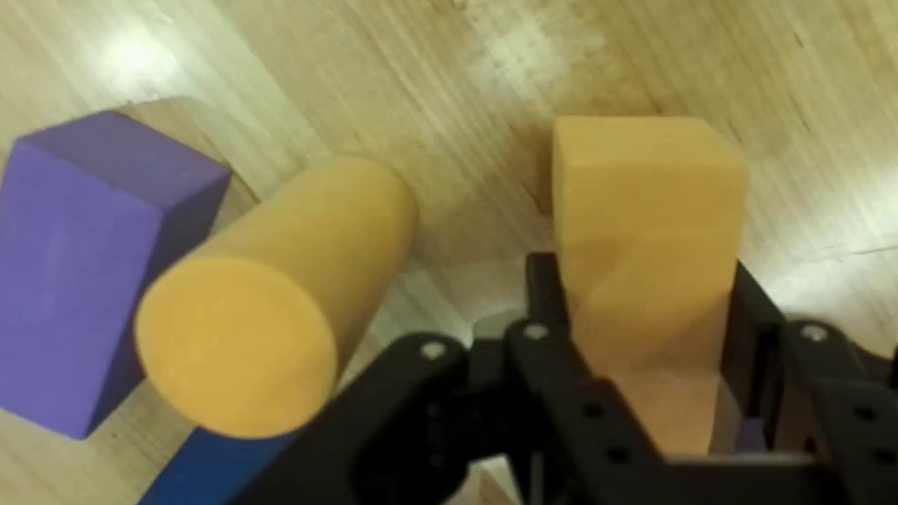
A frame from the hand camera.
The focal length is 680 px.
Teleop here, how wide is the upright orange cylinder so I can set the jaws? Use m. Digits only.
Answer:
0.037
So which is further, the blue block or the orange arch?
Answer:
blue block
Compute the norm of the vector from the orange arch at (x=649, y=197) to the upright orange cylinder at (x=240, y=344). Use m. Digits only.
Answer:
0.084
